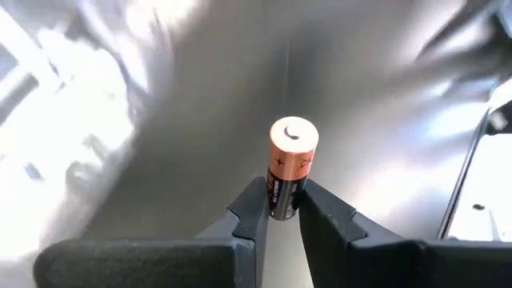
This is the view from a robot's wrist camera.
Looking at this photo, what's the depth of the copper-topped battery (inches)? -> 2.9
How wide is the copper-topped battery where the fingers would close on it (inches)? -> 0.5
